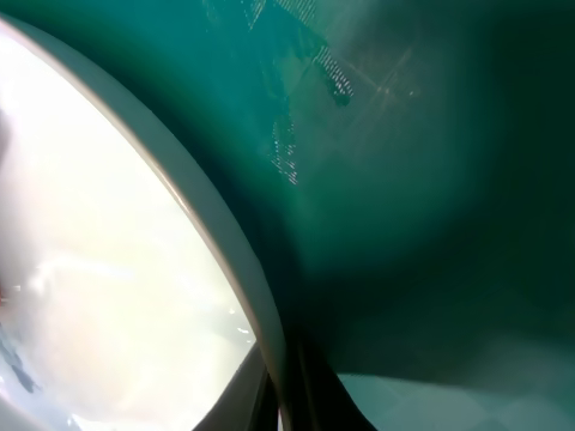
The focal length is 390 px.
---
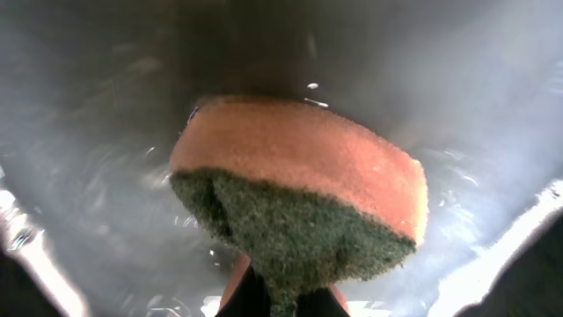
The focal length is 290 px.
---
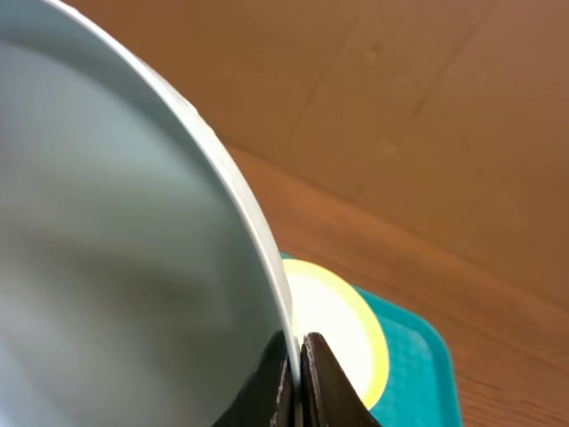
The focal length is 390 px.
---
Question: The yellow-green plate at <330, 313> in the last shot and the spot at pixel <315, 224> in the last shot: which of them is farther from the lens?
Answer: spot at pixel <315, 224> in the last shot

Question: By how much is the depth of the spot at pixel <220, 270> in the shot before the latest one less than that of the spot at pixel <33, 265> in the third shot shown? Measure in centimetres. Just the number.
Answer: 2.8

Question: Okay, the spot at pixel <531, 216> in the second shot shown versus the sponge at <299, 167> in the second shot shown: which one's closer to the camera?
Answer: sponge at <299, 167> in the second shot shown

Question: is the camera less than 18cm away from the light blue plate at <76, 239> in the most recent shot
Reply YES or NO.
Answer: YES

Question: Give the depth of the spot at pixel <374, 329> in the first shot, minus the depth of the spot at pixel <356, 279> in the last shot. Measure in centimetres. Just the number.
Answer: -43.9

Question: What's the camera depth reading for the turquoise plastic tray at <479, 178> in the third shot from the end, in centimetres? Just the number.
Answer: 6.7

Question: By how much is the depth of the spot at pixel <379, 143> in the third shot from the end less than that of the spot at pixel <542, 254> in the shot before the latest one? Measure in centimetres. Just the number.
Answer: 2.6

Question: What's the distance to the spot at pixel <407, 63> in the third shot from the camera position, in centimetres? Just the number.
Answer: 52.1

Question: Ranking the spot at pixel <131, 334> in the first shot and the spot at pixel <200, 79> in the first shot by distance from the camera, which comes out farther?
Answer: spot at pixel <131, 334> in the first shot

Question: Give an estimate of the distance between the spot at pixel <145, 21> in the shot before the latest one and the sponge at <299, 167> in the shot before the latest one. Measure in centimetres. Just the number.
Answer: 4.5

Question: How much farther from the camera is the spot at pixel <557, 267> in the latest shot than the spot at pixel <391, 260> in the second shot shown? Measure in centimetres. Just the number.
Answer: 60.2

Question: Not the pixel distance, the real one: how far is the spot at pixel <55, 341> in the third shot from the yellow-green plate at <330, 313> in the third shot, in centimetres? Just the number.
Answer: 34.9

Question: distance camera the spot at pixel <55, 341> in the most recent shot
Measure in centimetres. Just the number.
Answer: 14.1

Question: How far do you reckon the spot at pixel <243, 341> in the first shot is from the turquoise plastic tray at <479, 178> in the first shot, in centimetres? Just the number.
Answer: 6.4

